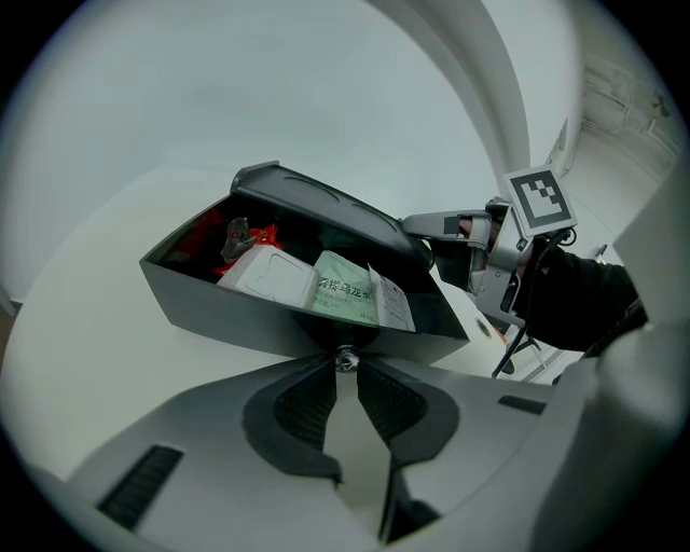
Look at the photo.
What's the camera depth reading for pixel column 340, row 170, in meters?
The camera is 0.432 metres from pixel column 340, row 170.
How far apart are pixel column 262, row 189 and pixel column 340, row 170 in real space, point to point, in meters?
Estimated: 0.380 metres.
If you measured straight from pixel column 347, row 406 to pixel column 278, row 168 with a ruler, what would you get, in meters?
They're about 0.300 metres apart.
